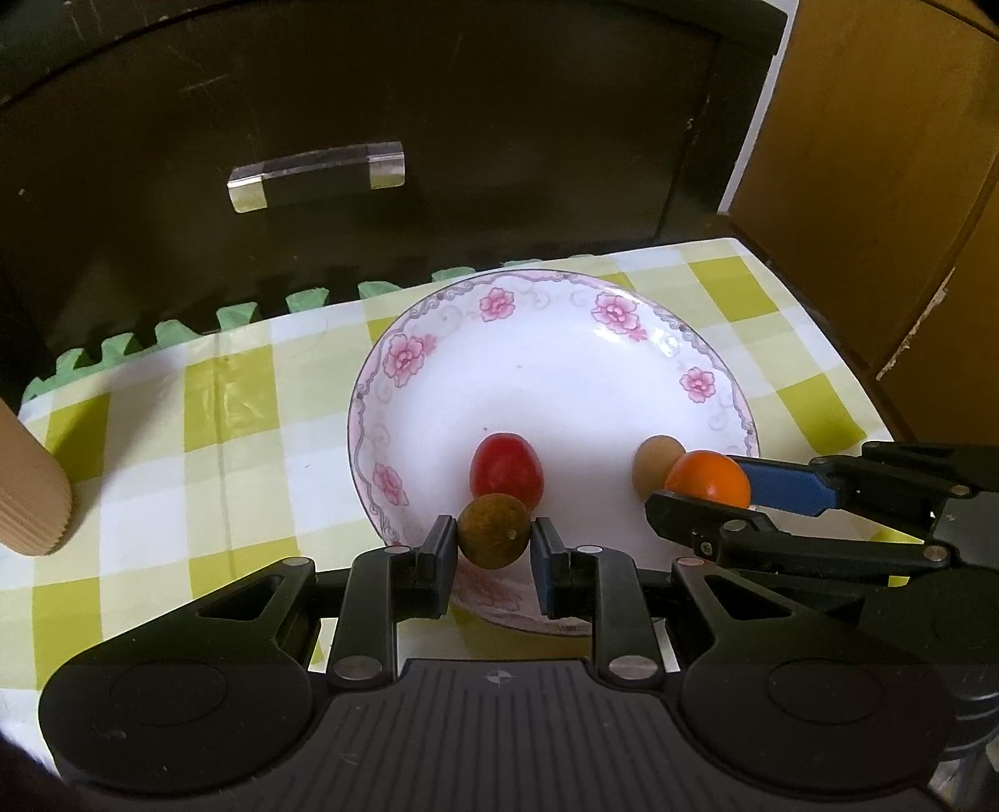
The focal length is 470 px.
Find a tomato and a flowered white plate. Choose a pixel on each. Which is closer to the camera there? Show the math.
Tomato: pixel (504, 463), depth ≈ 18.1 cm
Flowered white plate: pixel (570, 362), depth ≈ 24.3 cm
Depths: 18.1 < 24.3
Answer: tomato
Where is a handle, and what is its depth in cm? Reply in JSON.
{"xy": [362, 167], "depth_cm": 19.8}
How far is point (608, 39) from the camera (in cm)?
18.1
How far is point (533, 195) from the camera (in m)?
0.259
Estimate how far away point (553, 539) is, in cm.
12.5
